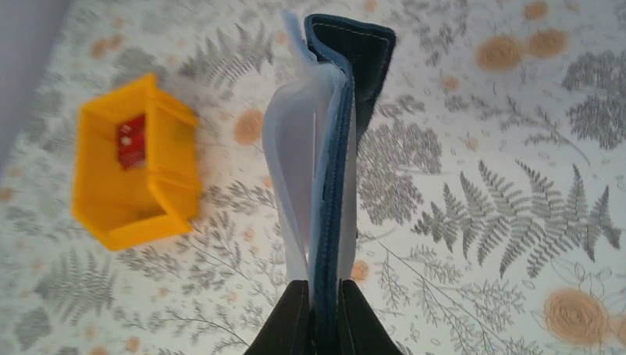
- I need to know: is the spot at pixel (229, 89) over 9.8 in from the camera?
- yes
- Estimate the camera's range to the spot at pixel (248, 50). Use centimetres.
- 44.3 cm
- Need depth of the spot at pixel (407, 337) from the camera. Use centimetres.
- 29.0 cm
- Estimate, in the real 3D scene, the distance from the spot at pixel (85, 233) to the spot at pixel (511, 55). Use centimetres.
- 56.7 cm
